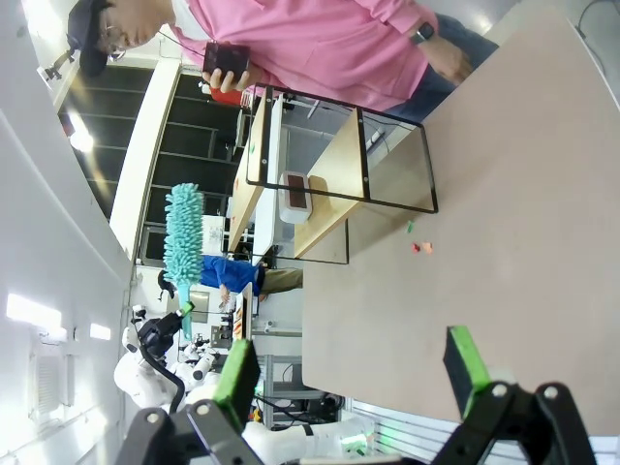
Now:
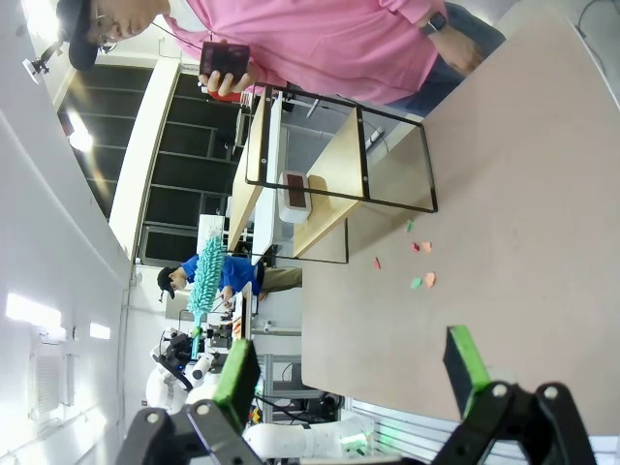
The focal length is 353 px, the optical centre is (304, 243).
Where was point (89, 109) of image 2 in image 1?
[90, 110]
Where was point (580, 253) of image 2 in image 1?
[580, 253]
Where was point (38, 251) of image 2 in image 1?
[38, 251]
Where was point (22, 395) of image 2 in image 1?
[23, 395]
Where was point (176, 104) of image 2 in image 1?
[177, 104]
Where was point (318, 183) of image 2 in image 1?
[318, 184]
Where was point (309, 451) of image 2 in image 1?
[310, 452]
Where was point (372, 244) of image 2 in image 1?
[373, 245]
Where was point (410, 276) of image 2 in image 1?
[411, 277]
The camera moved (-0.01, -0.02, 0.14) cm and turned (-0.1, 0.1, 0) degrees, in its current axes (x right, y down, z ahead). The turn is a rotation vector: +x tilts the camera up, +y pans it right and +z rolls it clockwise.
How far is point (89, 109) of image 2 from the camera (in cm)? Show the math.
In image 1: (90, 110)
Lens distortion: too large to triangulate
Estimated depth ≈ 535.5 cm
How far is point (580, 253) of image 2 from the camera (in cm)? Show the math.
In image 1: (580, 253)
Lens distortion: too large to triangulate
Estimated depth ≈ 33.7 cm
